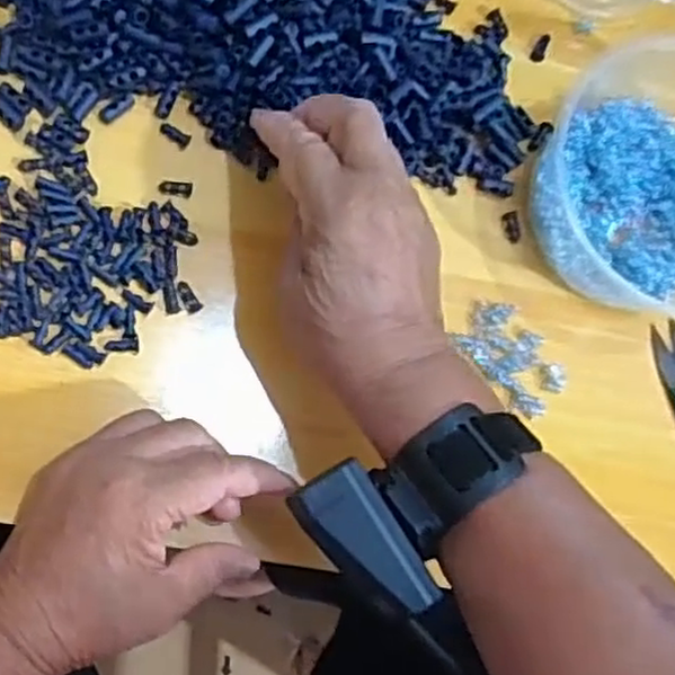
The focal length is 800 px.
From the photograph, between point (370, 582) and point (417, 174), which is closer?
point (370, 582)

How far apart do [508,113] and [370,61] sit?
8.7 centimetres

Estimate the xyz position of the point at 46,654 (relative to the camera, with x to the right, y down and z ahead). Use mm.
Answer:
(-116, 127, 295)

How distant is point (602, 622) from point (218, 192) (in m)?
0.259

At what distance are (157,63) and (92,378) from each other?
16.1 cm

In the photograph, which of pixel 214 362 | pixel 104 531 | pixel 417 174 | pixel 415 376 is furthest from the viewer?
pixel 417 174

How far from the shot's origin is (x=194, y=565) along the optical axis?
34.0cm

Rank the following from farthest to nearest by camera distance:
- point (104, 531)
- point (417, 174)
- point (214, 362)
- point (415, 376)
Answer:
point (417, 174), point (214, 362), point (415, 376), point (104, 531)

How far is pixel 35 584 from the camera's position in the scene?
0.309 m

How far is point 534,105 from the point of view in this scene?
1.604 feet

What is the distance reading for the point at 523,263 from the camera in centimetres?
46.4

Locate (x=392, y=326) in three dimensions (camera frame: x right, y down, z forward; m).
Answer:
(0.020, -0.004, 0.361)

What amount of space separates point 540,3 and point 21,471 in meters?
0.387

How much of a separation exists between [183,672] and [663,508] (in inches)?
21.49

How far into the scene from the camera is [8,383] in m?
0.360

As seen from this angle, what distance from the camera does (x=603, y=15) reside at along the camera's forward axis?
0.511 m

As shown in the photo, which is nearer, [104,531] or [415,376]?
[104,531]

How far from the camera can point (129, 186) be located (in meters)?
0.400

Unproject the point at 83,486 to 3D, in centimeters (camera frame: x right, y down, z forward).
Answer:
(-11.0, 6.4, 33.0)

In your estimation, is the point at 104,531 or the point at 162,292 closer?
the point at 104,531

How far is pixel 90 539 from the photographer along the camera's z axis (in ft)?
1.040

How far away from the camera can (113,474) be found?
1.084 feet
